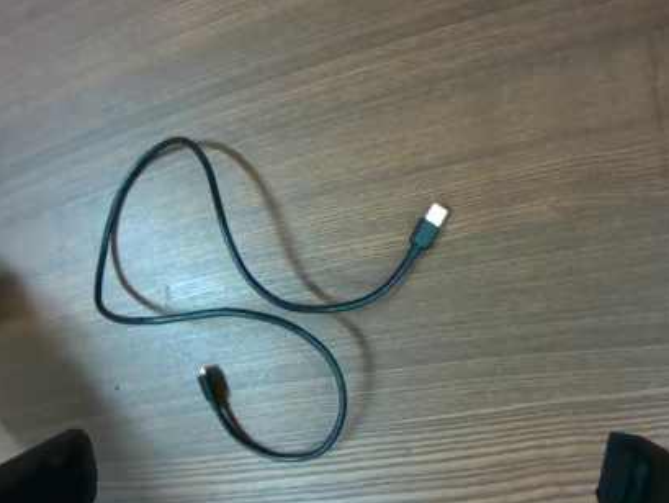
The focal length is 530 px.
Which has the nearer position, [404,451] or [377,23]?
[404,451]

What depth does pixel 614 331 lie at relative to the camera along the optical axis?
0.331 m

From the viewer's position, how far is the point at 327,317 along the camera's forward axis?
1.290 ft

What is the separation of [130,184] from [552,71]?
343 millimetres

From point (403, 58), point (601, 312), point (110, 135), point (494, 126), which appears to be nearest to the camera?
point (601, 312)

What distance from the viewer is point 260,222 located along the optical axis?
0.417 meters

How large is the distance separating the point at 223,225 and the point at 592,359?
28.6 cm

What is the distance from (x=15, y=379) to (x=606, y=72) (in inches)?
21.22

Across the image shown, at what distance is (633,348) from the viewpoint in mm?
326

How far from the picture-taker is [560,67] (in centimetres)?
35.4

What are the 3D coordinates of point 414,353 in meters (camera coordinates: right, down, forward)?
(0.057, 0.072, 0.371)

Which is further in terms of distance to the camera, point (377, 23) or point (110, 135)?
point (110, 135)

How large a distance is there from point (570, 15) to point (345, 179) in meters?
0.190

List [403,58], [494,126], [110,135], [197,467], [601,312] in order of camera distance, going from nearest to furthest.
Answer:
[601,312]
[494,126]
[403,58]
[197,467]
[110,135]

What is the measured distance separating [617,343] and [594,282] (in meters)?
0.041

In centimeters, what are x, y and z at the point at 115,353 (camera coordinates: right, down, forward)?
(-18.4, 8.5, 45.1)

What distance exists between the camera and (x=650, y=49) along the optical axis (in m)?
0.337

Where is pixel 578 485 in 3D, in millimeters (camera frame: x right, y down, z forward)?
(157, 151, 330)

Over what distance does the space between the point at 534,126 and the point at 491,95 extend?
3.7 cm

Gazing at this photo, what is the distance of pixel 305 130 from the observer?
0.411 m

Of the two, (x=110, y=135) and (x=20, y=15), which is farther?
(x=20, y=15)

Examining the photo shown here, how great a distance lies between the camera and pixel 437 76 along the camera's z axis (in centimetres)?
38.1

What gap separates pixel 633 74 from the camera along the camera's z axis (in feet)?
1.112
